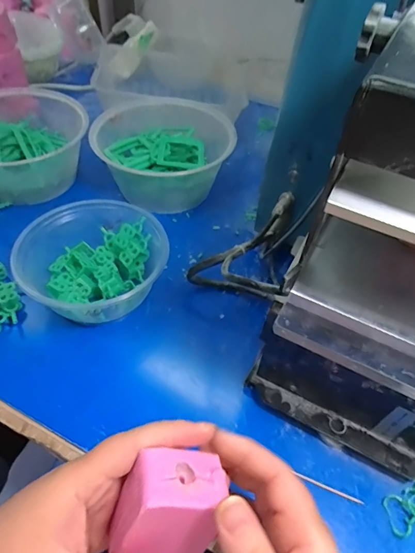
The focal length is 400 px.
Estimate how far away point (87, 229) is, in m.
0.359
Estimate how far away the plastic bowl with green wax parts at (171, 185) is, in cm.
50.5
